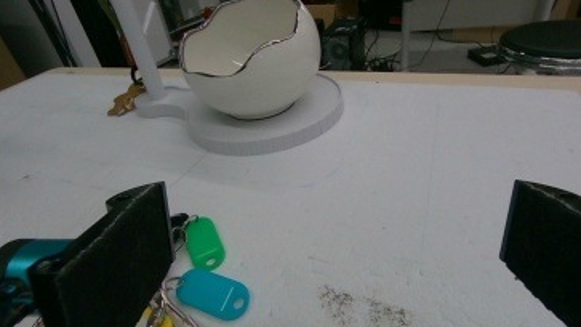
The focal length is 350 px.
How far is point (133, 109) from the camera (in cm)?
43.7
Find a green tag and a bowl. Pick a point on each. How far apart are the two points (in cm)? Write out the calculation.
Green tag: at (204, 241), depth ≈ 23.0 cm
Bowl: at (240, 85), depth ≈ 29.1 cm
Offset across the image ≈ 12.0 cm
Depth offset = 29.1 - 23.0 = 6.1 cm
Straight-line distance = sqrt(offset across the image^2 + depth offset^2) = sqrt(12.0^2 + 6.1^2) = 13.5 cm
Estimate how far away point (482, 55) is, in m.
1.939
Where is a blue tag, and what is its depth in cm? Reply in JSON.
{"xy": [208, 290], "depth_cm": 19.8}
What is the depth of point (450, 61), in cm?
201.5
